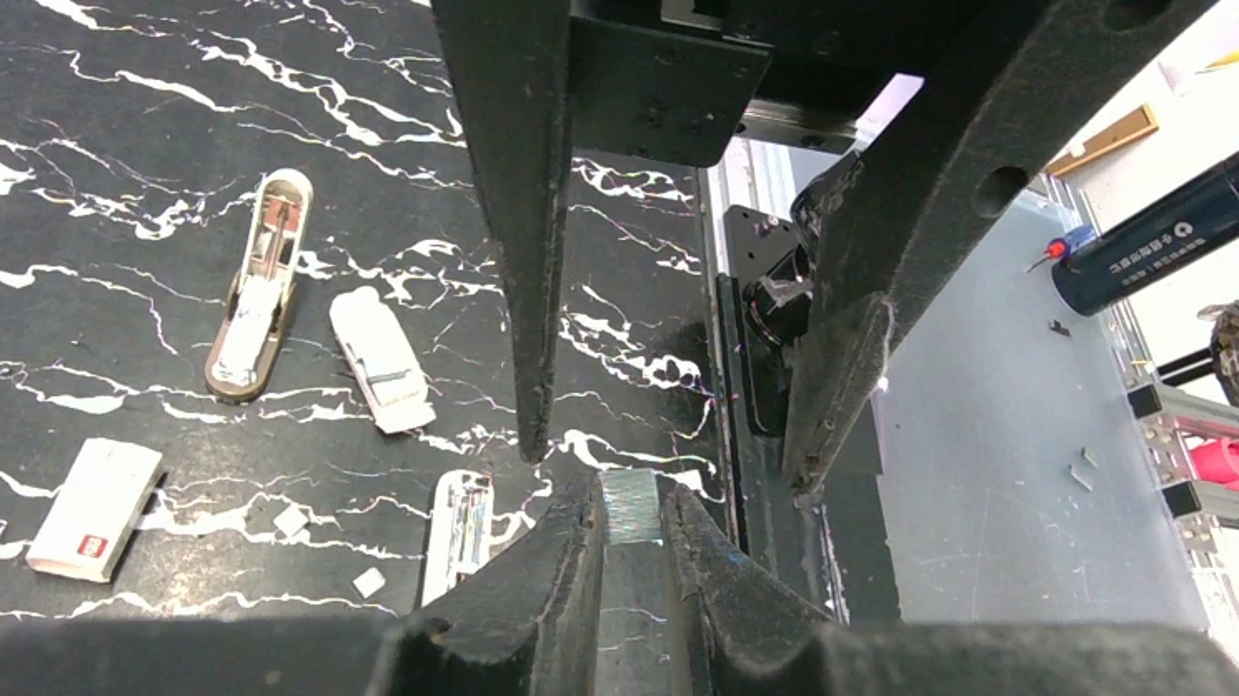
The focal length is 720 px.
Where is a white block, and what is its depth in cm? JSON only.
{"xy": [75, 550], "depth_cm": 28.1}
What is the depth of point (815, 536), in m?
0.48
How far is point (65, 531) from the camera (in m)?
0.28
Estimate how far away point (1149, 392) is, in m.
0.73
